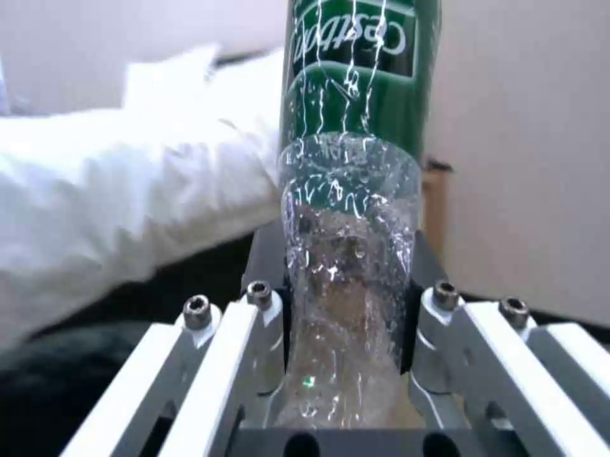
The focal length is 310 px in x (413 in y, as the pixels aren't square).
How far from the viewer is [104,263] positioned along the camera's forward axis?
536 millimetres

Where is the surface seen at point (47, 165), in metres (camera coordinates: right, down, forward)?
(-0.394, -0.072, 0.469)

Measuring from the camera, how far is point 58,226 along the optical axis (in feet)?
1.546

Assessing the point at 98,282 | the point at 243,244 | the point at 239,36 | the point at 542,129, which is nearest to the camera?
the point at 98,282

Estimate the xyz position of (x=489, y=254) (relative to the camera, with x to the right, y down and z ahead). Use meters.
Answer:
(0.728, 0.076, 1.227)

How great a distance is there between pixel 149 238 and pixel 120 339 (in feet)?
1.397

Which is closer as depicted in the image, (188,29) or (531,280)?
(531,280)

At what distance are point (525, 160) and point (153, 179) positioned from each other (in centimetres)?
123.4

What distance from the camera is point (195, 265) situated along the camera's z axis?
2.547ft

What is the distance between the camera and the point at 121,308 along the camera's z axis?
62.2 centimetres

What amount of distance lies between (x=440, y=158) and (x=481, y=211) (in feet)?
0.741

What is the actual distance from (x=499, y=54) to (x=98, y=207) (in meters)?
1.312

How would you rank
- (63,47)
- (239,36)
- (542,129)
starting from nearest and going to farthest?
(542,129), (239,36), (63,47)

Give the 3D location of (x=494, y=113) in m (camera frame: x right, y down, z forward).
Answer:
(0.714, -0.327, 1.171)

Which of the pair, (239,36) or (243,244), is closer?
(243,244)

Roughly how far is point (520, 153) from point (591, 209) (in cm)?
25.7

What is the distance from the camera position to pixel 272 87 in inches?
51.48

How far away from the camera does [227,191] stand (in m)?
0.795

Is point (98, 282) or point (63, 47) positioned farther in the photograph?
point (63, 47)

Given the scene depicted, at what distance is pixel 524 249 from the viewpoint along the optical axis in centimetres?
116.7

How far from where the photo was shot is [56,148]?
0.488m

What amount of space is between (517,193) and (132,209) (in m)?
1.265

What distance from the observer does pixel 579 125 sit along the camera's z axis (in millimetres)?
1046
